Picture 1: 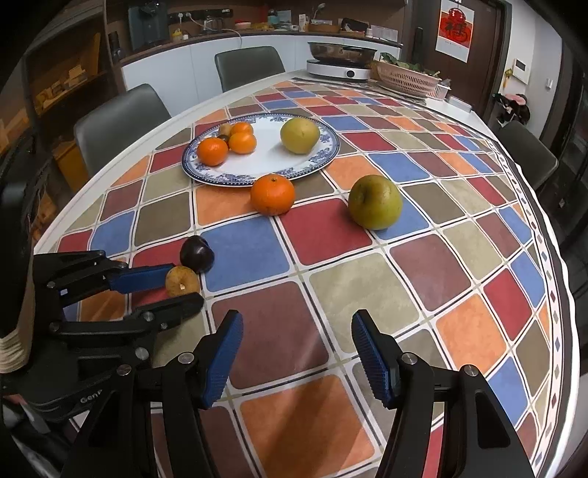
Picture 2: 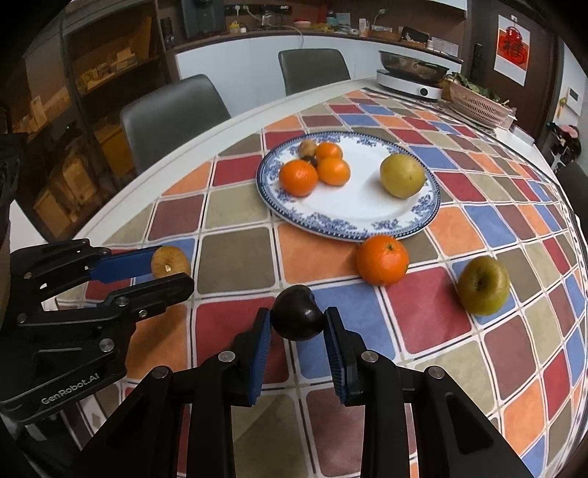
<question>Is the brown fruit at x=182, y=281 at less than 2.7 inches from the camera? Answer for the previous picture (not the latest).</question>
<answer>no</answer>
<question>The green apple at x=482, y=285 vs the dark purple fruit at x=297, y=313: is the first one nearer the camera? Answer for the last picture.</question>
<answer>no</answer>
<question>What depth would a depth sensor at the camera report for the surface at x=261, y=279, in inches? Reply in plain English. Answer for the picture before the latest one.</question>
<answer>Estimated at 6.7 inches.</answer>
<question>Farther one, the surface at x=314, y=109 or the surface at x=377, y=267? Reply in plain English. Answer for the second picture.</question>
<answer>The surface at x=314, y=109 is deeper.</answer>
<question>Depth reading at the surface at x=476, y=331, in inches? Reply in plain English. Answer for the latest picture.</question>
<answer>Maybe 5.4 inches.</answer>
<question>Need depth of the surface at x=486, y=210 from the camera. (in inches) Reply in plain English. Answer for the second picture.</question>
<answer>8.7 inches, roughly.</answer>
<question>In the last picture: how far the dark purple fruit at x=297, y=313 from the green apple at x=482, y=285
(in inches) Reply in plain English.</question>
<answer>About 5.5 inches apart.</answer>
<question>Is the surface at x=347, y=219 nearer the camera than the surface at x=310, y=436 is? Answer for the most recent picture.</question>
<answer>no</answer>
